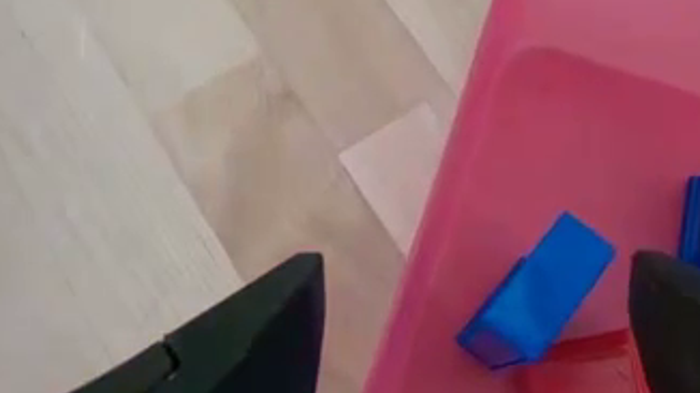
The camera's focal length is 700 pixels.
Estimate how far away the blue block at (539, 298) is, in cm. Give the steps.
Real span ≈ 1.7 cm
Endpoints: (509, 274), (568, 321)
Apparent span = √((568 − 509)² + (321 − 274)²) = 75 px
Distance = focal length × real span ÷ apparent span = 700 × 1.7 ÷ 75 = 15.9 cm
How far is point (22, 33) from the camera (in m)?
0.25
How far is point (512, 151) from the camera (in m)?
0.24
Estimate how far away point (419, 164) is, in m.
0.24
